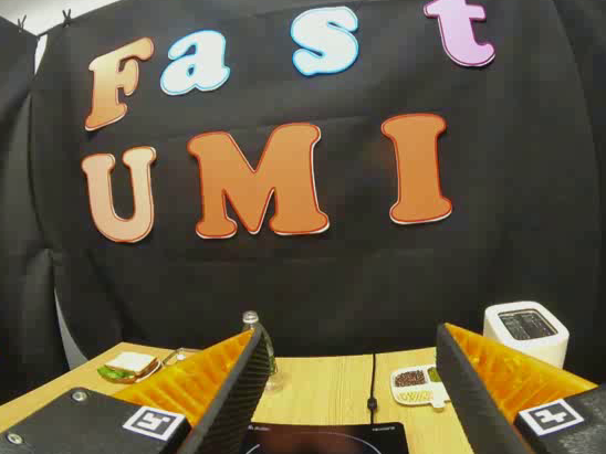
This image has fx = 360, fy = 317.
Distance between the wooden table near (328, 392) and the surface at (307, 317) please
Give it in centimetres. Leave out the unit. 27.1
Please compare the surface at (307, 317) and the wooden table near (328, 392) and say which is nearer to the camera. wooden table near (328, 392)
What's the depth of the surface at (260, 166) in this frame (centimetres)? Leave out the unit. 90.7
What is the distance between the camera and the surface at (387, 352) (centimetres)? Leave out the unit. 81.6
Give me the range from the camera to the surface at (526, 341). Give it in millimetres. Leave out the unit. 454
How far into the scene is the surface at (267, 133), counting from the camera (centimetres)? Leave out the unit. 90.3
